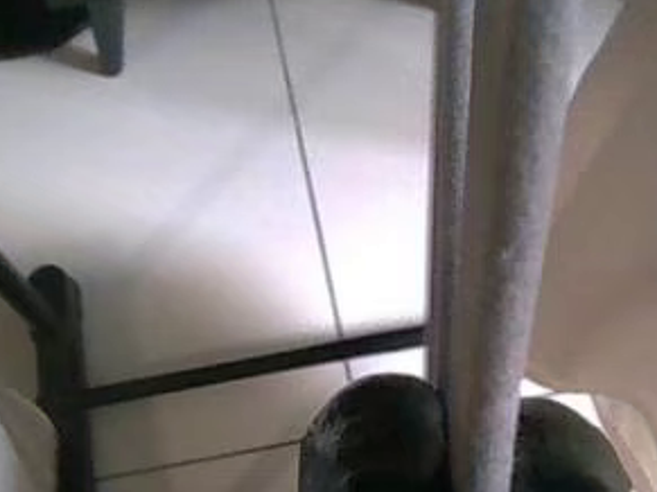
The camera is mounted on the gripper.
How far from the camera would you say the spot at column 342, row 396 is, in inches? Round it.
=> 3 inches
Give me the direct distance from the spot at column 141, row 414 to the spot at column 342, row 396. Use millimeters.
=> 736 millimeters
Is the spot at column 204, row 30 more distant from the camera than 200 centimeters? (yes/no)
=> no
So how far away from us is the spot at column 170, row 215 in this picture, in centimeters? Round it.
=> 85 centimeters
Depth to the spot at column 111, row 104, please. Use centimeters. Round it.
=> 90 centimeters
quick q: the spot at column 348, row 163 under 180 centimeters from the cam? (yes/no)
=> yes
